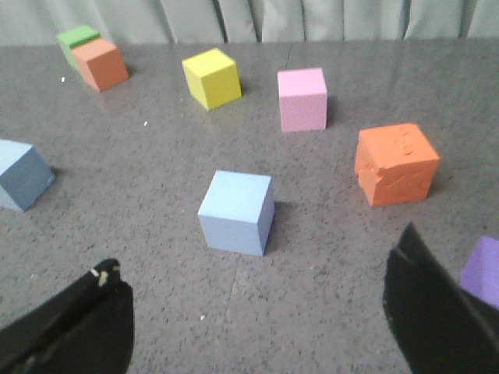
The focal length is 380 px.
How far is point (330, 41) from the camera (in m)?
0.694
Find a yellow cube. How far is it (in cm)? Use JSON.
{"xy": [212, 75], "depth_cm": 54.8}
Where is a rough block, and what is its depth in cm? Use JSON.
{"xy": [302, 87], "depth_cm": 49.2}
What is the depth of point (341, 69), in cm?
62.1
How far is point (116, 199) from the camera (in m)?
0.470
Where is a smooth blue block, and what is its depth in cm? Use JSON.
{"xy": [26, 175], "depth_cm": 46.9}
